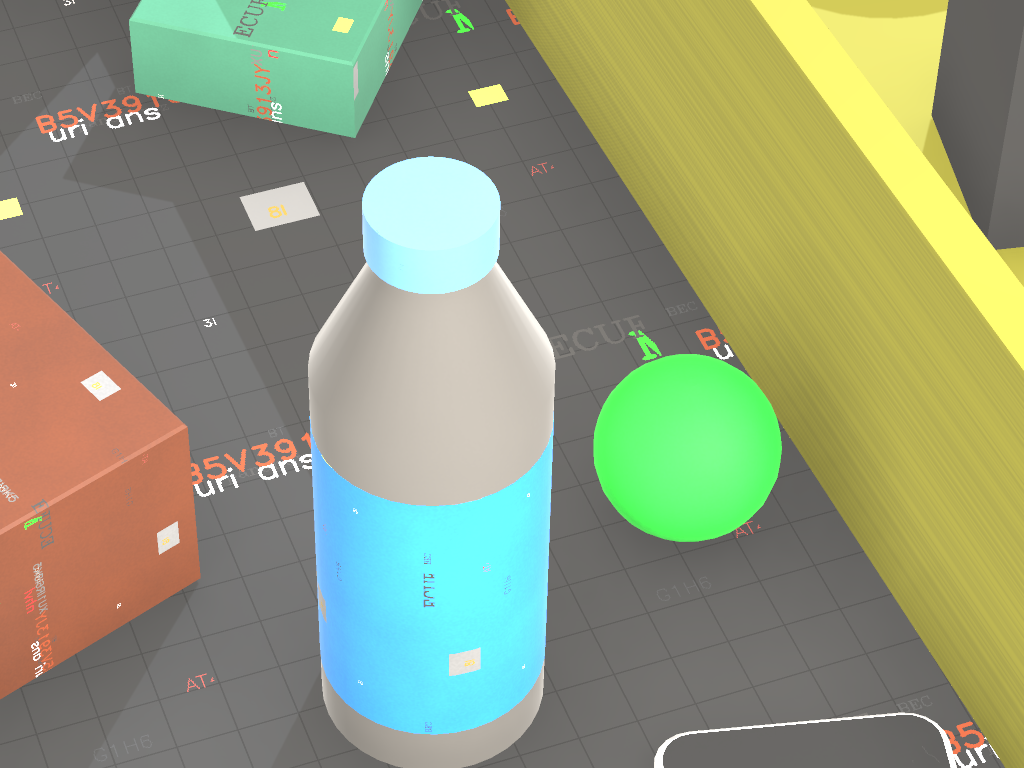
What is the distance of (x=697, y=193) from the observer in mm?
871

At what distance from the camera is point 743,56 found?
2.665 ft

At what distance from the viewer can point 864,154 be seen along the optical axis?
757 millimetres

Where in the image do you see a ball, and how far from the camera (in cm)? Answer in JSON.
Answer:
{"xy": [687, 448], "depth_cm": 79.4}

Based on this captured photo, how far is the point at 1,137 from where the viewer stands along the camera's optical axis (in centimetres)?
93.6

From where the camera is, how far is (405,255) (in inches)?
26.26

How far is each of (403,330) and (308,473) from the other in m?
0.17

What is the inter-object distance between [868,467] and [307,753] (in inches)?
6.42

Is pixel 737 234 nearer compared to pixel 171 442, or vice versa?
pixel 171 442

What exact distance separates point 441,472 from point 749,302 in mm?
185

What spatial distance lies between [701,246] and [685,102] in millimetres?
44

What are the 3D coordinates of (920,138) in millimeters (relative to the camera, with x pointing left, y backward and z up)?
(-123, -938, 74)

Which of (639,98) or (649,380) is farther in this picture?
(639,98)

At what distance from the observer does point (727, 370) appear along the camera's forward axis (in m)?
0.81

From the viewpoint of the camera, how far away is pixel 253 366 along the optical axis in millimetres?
871

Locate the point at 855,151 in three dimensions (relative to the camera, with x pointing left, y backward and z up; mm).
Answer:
(-84, -762, 57)

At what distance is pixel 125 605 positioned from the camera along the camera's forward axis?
800 mm

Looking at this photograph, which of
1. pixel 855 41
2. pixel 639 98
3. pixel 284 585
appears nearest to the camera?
pixel 284 585
